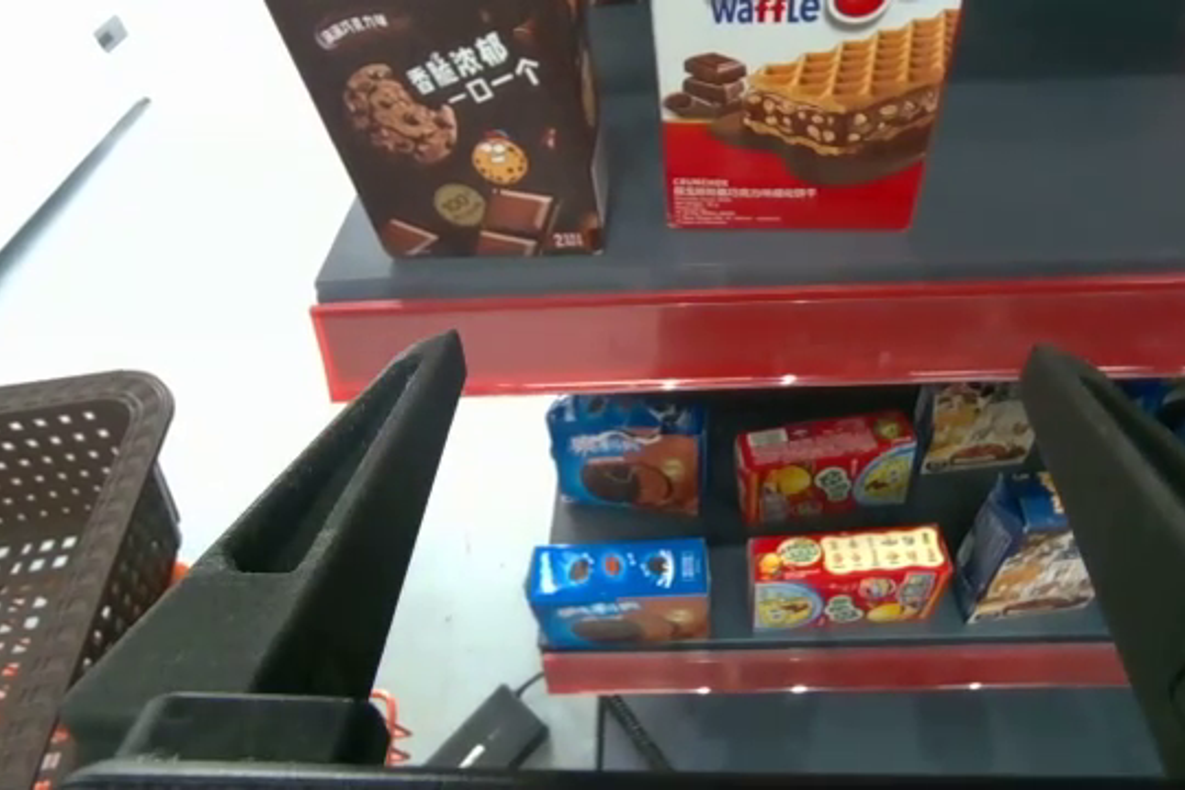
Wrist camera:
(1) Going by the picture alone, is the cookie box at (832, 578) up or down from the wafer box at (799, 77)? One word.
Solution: down
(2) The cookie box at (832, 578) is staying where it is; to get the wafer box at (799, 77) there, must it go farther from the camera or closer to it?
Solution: farther
